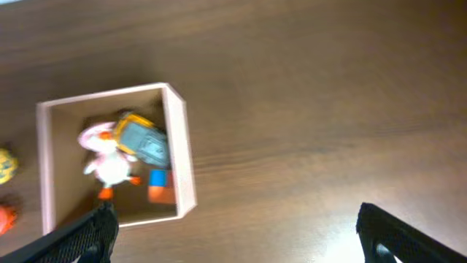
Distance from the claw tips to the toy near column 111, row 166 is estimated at 34.3 centimetres.
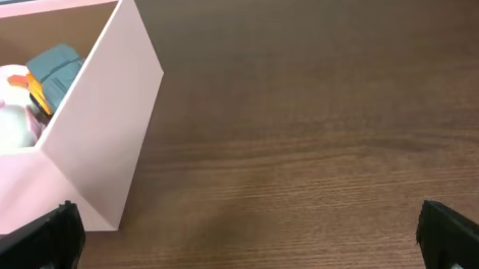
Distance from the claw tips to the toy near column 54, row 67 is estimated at 24.9 centimetres.
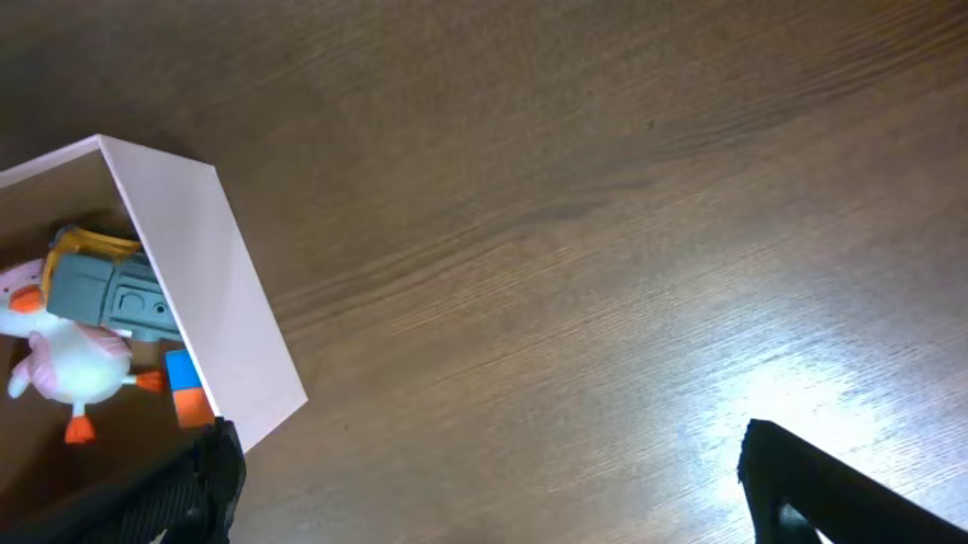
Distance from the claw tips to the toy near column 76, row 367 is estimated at 34.8 centimetres.
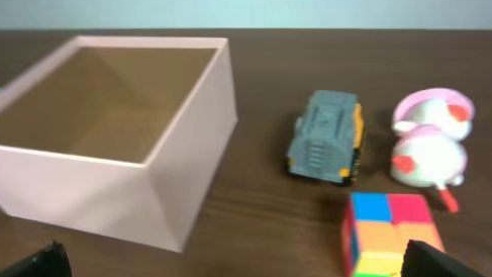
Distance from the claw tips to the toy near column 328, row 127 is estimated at 19.5 centimetres.
